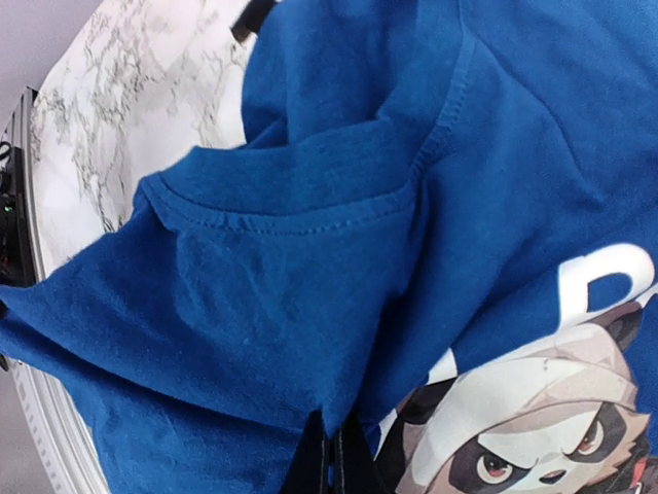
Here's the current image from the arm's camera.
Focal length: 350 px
**Estimate the true distance between the surface at column 323, row 37 and the surface at column 75, row 380. In inches, please.**
5.4 in.

**I want to know how far the surface at column 443, row 280 is from the camera. In inches, please.**
3.4 in.

**The surface at column 331, row 196: more than 2.1 in from the lens or not?**
Yes.

